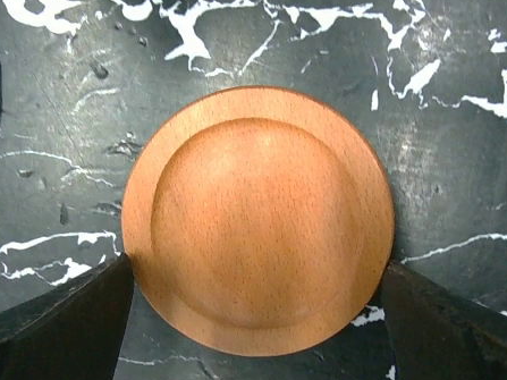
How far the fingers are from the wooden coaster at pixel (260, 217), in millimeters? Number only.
20
